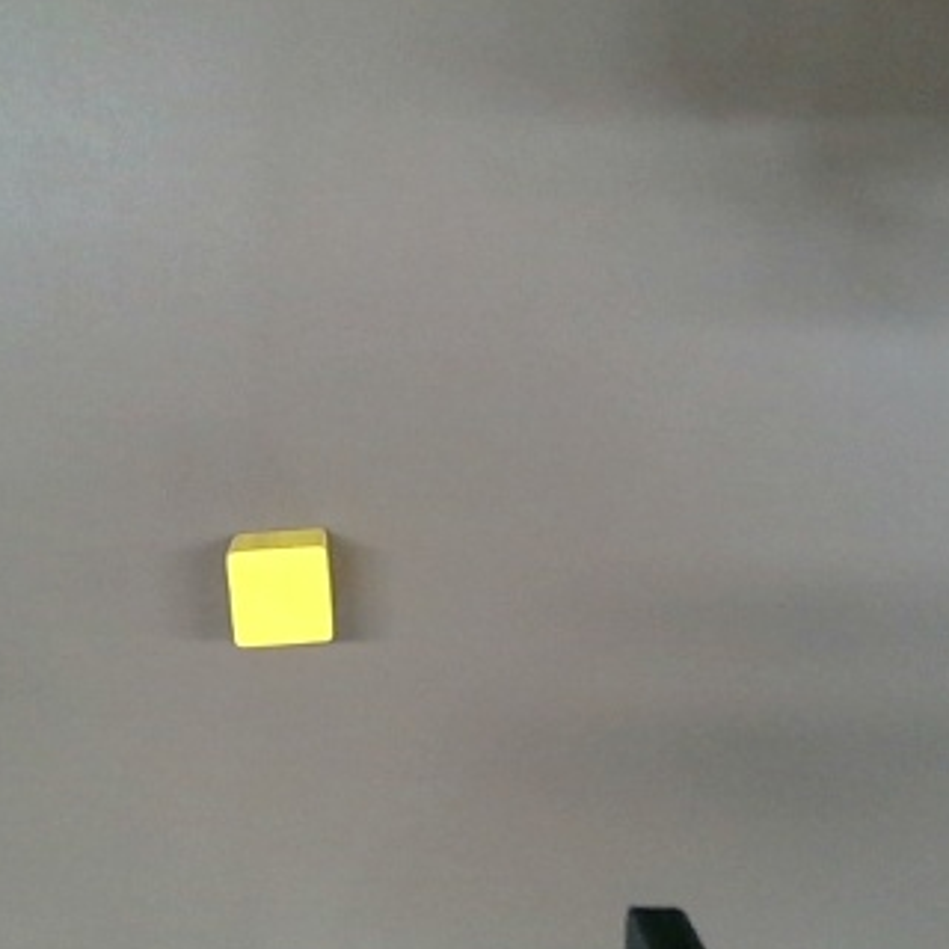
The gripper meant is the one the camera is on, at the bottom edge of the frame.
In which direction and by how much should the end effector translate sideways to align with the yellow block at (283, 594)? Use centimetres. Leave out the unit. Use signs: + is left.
3.0
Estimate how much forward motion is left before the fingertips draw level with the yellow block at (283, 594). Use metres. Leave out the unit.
0.396
